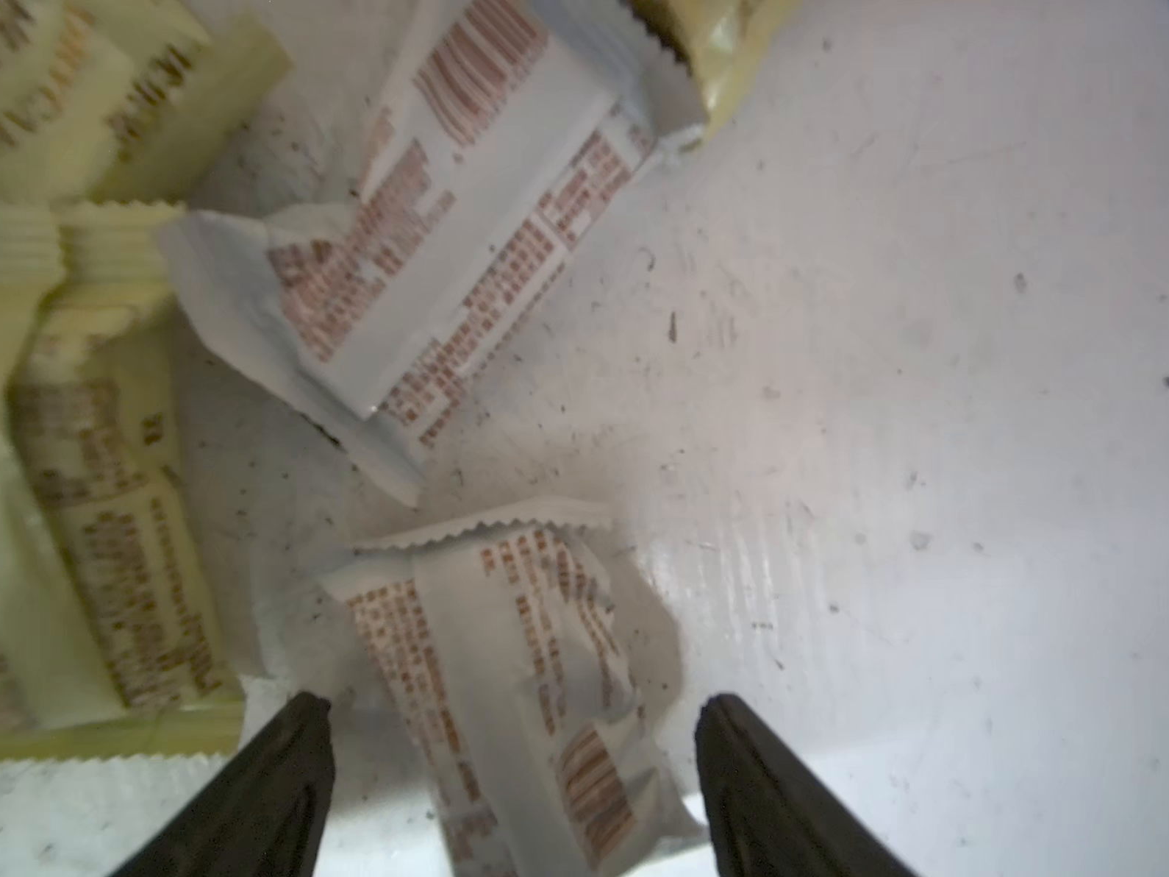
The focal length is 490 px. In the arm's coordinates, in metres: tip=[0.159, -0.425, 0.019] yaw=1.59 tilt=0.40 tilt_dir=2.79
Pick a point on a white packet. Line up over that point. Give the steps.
White packet: pixel (503, 649)
Spot straight below the gripper: (519, 718)
Gap right in the picture ≈ -0.004 m
Gap up in the picture ≈ 0.019 m
Picture right, in the arm's axes = (cos(yaw), sin(yaw)) = (cos(1.59), sin(1.59)) = (-0.019, 1.000)
Picture up, in the arm's axes = (-sin(yaw), cos(yaw)) = (-1.000, -0.019)
Move = gap right × picture right + gap up × picture up = -0.004 × (-0.019, 1.000) + 0.019 × (-1.000, -0.019) = (-0.019, -0.004) m
Target = tip + move = (0.159, -0.425) + (-0.019, -0.004) = (0.140, -0.429) m
Length of the move = √((-0.019)² + (-0.004)²) = 0.019 m
Lined up already (within 0.02 m)? 0.019 < 0.02, so yes
